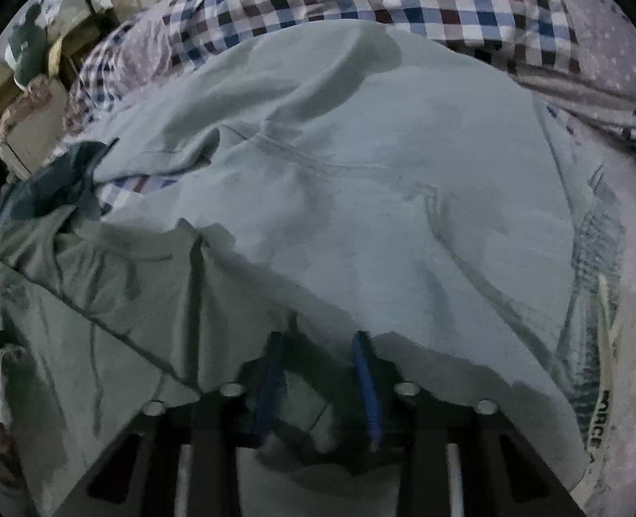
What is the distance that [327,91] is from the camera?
189mm

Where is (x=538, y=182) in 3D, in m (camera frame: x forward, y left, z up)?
(0.123, -0.144, 0.052)

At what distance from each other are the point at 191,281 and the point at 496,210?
0.582 feet

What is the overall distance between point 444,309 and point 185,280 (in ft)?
0.459

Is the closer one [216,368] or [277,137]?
[216,368]

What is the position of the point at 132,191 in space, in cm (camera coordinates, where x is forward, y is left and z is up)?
(23.6, 20.6, 7.7)

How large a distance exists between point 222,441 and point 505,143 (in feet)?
0.714

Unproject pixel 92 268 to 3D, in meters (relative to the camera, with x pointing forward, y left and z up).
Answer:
(0.152, 0.178, -0.005)

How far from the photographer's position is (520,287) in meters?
0.101

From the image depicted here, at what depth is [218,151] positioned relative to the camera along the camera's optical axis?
0.206 metres

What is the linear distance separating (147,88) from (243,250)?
51.2 centimetres

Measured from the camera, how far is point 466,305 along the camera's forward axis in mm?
105

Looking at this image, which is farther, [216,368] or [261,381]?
[216,368]

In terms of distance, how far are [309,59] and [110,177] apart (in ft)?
0.892

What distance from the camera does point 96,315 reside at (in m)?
0.140

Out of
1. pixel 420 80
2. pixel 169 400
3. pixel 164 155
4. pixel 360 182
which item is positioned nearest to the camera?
pixel 169 400

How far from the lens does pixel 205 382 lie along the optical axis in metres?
0.111

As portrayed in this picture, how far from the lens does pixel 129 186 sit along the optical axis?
0.793ft

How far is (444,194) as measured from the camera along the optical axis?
5.19 inches

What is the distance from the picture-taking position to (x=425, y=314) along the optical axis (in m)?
0.115

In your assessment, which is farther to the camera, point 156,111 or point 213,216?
point 156,111

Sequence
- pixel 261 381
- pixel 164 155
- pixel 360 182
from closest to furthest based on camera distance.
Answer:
1. pixel 261 381
2. pixel 360 182
3. pixel 164 155

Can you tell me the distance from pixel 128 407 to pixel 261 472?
0.095 metres
